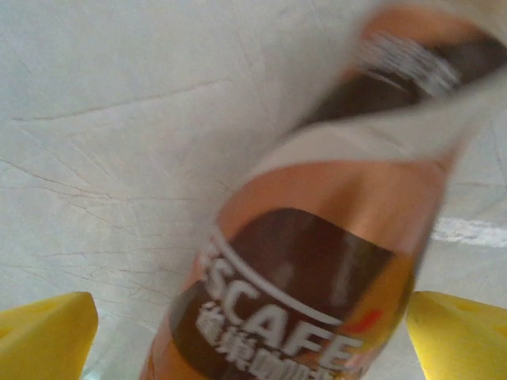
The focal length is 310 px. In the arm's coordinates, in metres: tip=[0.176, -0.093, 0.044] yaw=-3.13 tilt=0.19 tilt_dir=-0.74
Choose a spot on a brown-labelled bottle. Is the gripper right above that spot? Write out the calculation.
Brown-labelled bottle: at (296, 292)
Spot straight below the gripper: (251, 308)
Offset right in the picture ≈ 0.012 m
Offset up in the picture ≈ 0.021 m
Picture right, in the arm's axes = (cos(yaw), sin(yaw)) = (cos(-3.13), sin(-3.13)) = (-1.000, -0.012)
Picture up, in the arm's axes = (-sin(yaw), cos(yaw)) = (0.012, -1.000)
Move = offset right × picture right + offset up × picture up = 0.012 × (-1.000, -0.012) + 0.021 × (0.012, -1.000) = (-0.012, -0.021) m
New position = tip + move = (0.176, -0.093) + (-0.012, -0.021) = (0.164, -0.114) m
Length of the move = √((-0.012)² + (-0.021)²) = 0.024 m
Lined up (within 0.02 m)? 0.024 ≥ 0.02, so no
